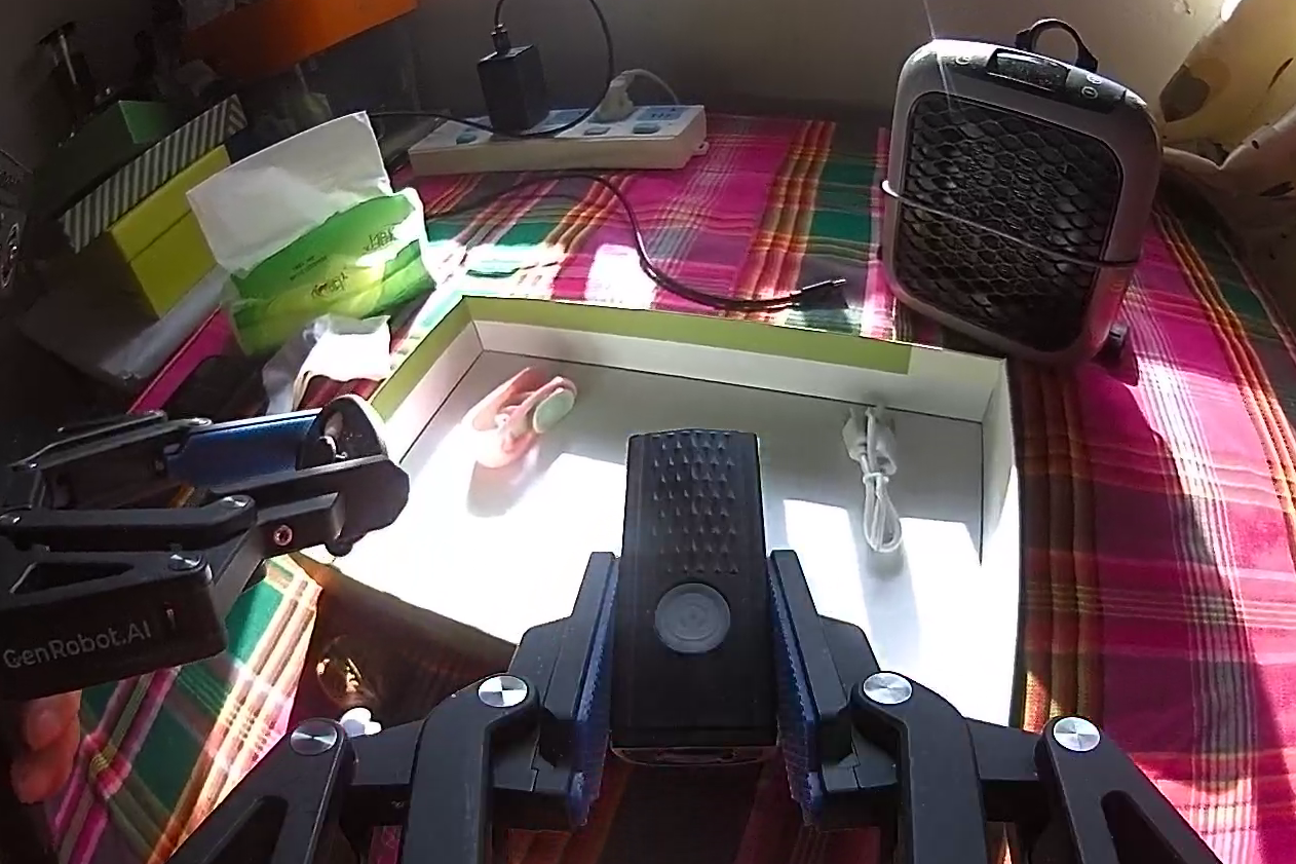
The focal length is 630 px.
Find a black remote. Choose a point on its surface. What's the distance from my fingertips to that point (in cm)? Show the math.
Where the fingertips would meet: pixel (689, 585), depth: about 12.9 cm
Black remote: pixel (690, 574), depth: about 10.9 cm
Forward = object depth - fingertip depth = 10.9 - 12.9 = -2.0 cm
Right of the fingertips: about 0.0 cm
Down from the fingertips: about -0.8 cm
Straight-line distance = sqrt(forward^2 + right^2 + down^2) = sqrt((-2.0)^2 + 0.0^2 + (-0.8)^2) = 2.2 cm
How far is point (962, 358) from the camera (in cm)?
22.2
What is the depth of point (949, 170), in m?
0.232
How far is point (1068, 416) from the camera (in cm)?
24.0
